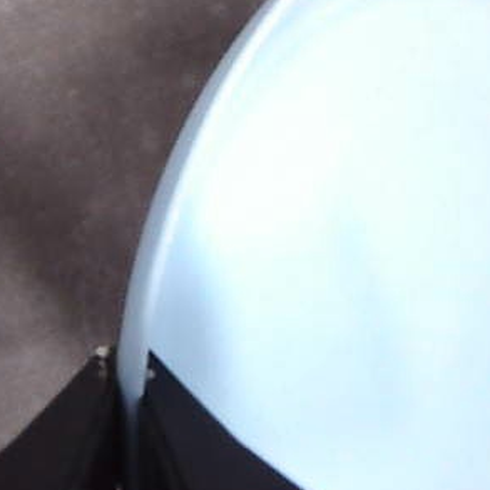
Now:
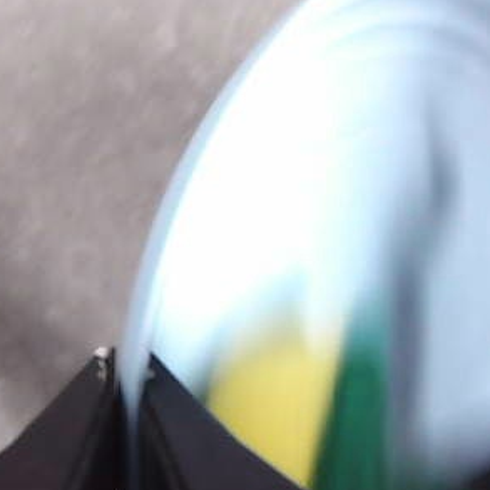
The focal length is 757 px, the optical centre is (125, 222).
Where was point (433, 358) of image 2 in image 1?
out of view
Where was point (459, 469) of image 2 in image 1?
out of view
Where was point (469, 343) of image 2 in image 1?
out of view
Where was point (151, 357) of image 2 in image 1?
on the gripper
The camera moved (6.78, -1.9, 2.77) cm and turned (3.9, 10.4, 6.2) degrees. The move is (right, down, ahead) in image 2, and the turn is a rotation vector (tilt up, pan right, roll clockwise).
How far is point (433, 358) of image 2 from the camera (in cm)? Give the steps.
Match in image 1: out of view, so can't triangulate
Estimated depth ~ 17.9 cm
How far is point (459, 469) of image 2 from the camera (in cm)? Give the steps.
Match in image 1: out of view, so can't triangulate
Estimated depth ~ 17.5 cm
